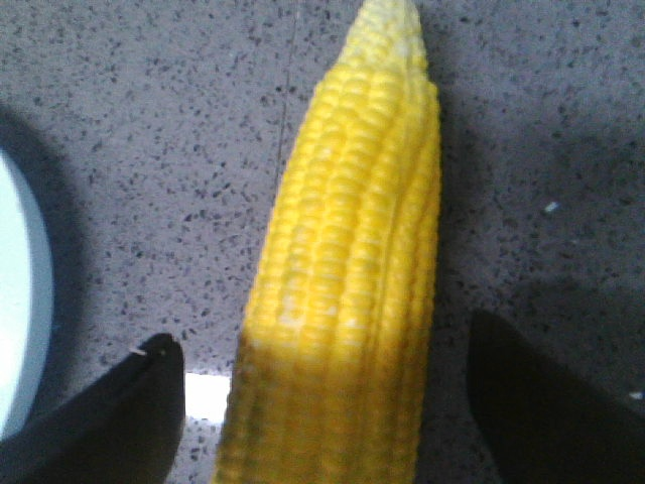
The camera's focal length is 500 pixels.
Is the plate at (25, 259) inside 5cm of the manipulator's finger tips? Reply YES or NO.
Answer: NO.
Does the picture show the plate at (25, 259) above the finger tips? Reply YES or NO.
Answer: YES.
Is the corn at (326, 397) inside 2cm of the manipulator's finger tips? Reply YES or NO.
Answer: YES.
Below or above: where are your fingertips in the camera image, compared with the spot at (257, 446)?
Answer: Above.
